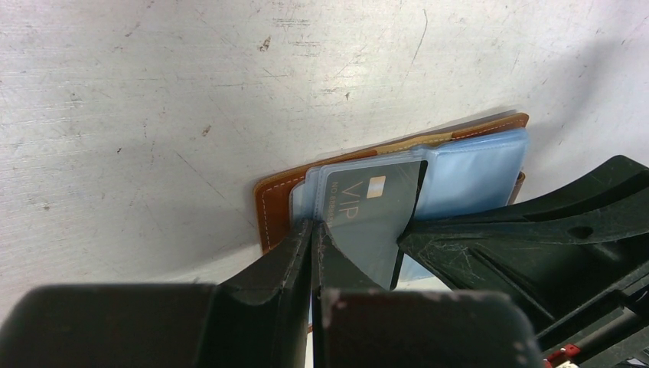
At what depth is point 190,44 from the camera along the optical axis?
0.094 m

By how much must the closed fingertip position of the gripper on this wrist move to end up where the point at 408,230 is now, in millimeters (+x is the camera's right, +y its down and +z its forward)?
(51, 5, 26)

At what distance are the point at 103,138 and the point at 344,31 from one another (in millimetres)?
84

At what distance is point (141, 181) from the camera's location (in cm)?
10.8

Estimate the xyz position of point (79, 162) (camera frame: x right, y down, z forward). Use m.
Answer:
(-0.072, -0.007, 0.097)

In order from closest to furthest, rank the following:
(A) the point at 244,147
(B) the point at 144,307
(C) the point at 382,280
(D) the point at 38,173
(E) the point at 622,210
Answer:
(B) the point at 144,307, (D) the point at 38,173, (A) the point at 244,147, (E) the point at 622,210, (C) the point at 382,280

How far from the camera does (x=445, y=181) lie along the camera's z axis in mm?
170

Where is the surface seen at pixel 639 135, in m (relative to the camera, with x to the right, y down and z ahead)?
(0.295, -0.049, 0.305)

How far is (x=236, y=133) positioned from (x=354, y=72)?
50 mm

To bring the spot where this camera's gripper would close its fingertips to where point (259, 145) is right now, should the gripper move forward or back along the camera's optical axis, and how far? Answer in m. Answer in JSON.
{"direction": "back", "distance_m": 0.027}

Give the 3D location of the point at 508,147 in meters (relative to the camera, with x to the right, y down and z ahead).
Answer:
(0.097, -0.021, 0.172)

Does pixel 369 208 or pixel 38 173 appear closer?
pixel 38 173

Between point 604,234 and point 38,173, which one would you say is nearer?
point 38,173

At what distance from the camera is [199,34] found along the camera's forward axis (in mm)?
94

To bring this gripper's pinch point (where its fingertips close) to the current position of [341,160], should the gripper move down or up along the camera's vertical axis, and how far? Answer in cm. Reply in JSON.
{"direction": "up", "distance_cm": 2.9}

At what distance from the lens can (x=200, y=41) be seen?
0.311 feet

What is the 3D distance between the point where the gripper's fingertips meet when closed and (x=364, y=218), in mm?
28

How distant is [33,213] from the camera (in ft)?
0.321

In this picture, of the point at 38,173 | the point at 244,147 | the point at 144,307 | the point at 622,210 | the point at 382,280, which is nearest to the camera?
the point at 144,307

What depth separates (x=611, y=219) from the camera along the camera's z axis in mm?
143

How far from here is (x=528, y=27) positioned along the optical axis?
157mm

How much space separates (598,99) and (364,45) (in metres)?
0.210

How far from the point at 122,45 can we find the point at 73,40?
11mm

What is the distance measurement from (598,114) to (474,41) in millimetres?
169

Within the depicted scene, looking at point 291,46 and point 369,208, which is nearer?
point 291,46

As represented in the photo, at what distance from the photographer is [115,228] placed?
0.113m
